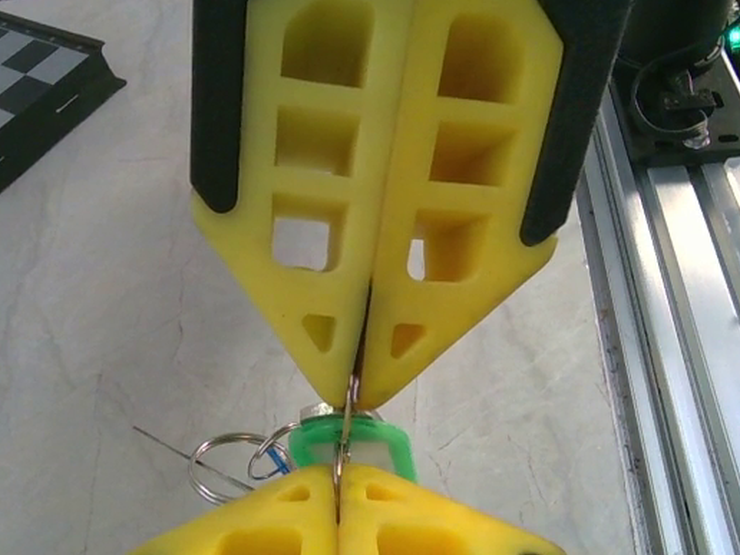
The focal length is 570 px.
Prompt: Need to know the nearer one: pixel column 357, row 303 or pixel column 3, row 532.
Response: pixel column 357, row 303

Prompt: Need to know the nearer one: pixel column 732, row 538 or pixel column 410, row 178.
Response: pixel column 410, row 178

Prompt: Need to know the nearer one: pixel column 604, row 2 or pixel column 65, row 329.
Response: pixel column 604, row 2

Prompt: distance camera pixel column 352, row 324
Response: roughly 8.0 centimetres

